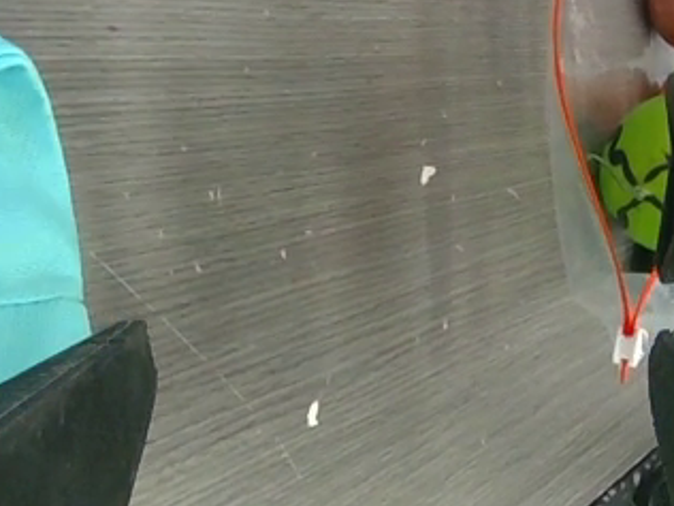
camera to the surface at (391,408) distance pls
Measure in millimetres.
322 mm.
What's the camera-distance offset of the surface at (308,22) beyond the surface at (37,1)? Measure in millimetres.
68 mm.
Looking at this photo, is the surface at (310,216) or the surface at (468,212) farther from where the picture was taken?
The surface at (468,212).
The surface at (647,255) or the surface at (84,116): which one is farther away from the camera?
The surface at (647,255).
